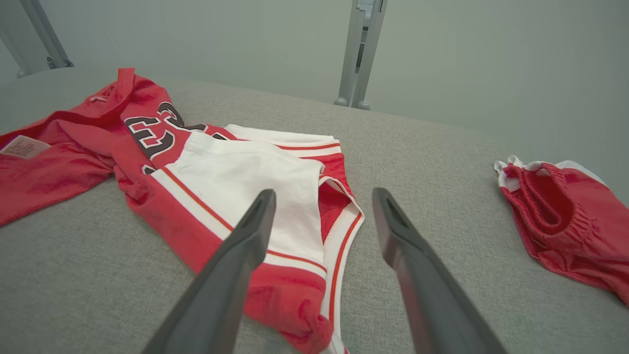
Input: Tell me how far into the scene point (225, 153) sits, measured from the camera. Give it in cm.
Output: Close to 22.8 cm.
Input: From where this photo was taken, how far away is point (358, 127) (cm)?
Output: Roughly 36.9 cm.
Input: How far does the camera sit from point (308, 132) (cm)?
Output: The camera is 33.9 cm from point (308, 132).
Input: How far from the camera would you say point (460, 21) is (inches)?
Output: About 22.0 in from the camera.
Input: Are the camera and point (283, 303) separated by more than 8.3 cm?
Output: yes
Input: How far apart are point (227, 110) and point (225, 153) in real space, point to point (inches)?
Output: Roughly 6.5 in.
